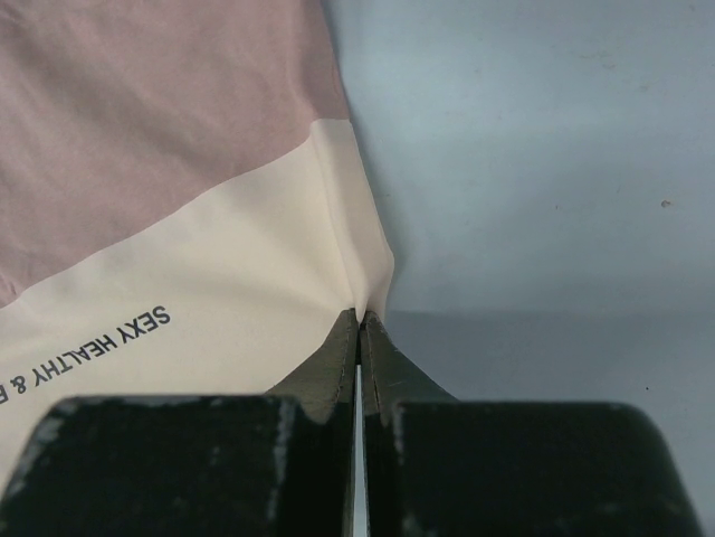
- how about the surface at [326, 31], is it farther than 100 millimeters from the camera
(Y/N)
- Y.
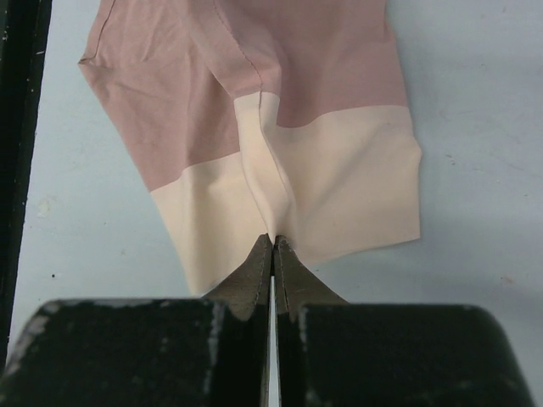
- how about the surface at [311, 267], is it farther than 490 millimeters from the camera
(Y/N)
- N.
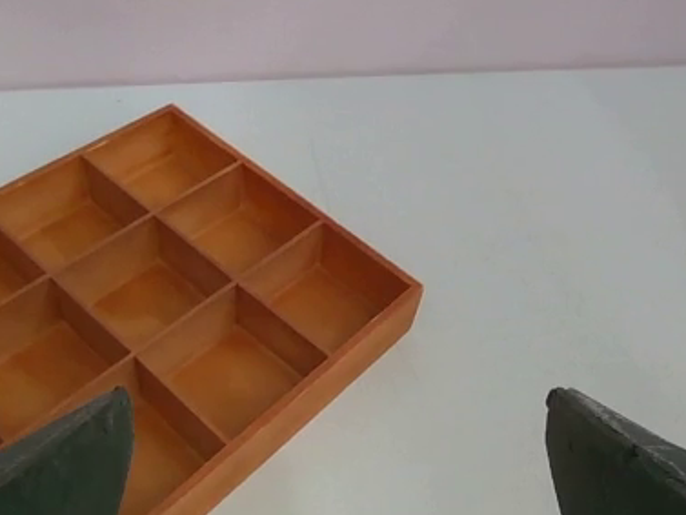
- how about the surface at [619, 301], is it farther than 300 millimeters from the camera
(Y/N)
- Y.
